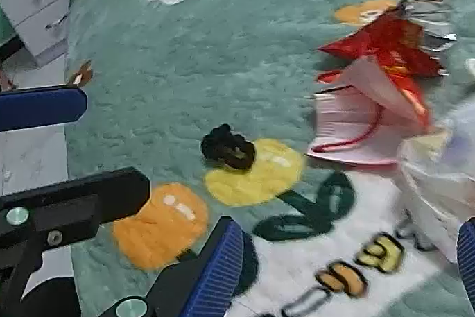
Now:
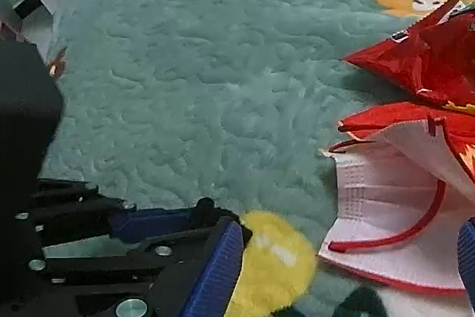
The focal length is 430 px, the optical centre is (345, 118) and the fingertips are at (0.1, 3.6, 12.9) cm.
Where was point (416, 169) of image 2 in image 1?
[367, 100]
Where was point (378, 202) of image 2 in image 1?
[343, 123]
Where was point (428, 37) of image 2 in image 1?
[369, 29]
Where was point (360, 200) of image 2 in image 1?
[331, 123]
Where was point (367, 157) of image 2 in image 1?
[336, 95]
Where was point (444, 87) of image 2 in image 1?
[380, 57]
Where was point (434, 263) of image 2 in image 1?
[379, 152]
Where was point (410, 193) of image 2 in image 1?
[363, 115]
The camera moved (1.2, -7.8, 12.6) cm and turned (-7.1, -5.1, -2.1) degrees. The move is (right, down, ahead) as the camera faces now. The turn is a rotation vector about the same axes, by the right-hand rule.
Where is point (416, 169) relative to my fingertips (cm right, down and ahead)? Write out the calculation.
Match in image 1: (367, 100)
Lens distortion: small
Corrected for the turn = (367, 100) rotated by (7.1, 5.1, 2.1) degrees = (408, 47)
Shift in y = 47 − 169 = -122 px
Pixels from centre = 47 − 118 = -71 px
Depth = (focal length × move down − pixels from centre × move ahead) / shift = (430 × (-7.8) − (-71) × 12.6) / (-122) = (-3354 − (-894.6)) / (-122) = -2459.4 / (-122) = 20.2 cm
Right of the camera = (x − centre x) × depth / focal length = (416 − 345) × 20.2 / 430 = 3.3 cm
Down from the camera = (y − centre y) × depth / focal length = (169 − 118) × 20.2 / 430 = 2.4 cm
Offset = (right, down, depth) − fingertips = (3.3, 2.4, 20.2) − (0.1, 3.6, 12.9) = (3.2, -1.2, 7.3) cm
Is that point where the fingertips would close? no
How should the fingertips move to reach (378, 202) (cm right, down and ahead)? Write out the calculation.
Match in image 1: (343, 123)
Lens distortion: small
Corrected for the turn = (343, 123) rotated by (7.1, 5.1, 2.1) degrees = (382, 70)
Shift in y = 70 − 202 = -132 px
Pixels from centre = 70 − 118 = -48 px
Depth = (focal length × move down − pixels from centre × move ahead) / shift = (430 × (-7.8) − (-48) × 12.6) / (-132) = (-3354 − (-604.8)) / (-132) = -2749.2 / (-132) = 20.8 cm
Right of the camera = (x − centre x) × depth / focal length = (378 − 345) × 20.8 / 430 = 1.6 cm
Down from the camera = (y − centre y) × depth / focal length = (202 − 118) × 20.8 / 430 = 4.1 cm
Offset = (right, down, depth) − fingertips = (1.6, 4.1, 20.8) − (0.1, 3.6, 12.9) = (1.5, 0.5, 7.9) cm
Is that point where the fingertips would close? no
